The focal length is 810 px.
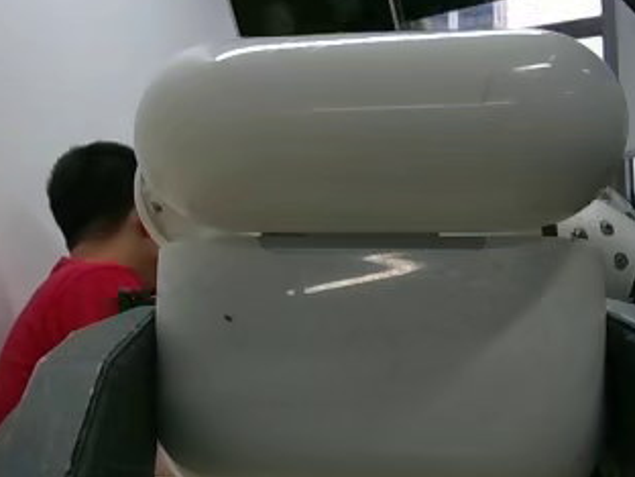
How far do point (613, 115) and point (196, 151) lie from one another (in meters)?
0.042

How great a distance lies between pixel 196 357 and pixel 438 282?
2.8 centimetres

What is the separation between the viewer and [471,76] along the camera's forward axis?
81 mm

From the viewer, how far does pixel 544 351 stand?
0.086 metres

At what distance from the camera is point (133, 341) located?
0.297ft

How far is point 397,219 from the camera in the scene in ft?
0.282

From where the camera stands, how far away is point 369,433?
86 millimetres

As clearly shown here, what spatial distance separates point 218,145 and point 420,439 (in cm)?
3.7

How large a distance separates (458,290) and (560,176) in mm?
16

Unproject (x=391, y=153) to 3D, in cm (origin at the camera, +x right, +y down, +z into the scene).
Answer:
(0.7, -0.8, 8.2)

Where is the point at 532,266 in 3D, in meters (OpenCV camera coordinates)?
(0.023, 0.003, 0.088)

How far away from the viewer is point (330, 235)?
8.9 cm

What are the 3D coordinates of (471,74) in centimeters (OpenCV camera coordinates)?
(1.5, -1.6, 8.1)

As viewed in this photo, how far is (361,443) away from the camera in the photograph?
3.39 inches

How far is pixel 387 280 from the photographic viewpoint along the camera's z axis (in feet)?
0.289

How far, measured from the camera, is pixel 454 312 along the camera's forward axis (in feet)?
0.287
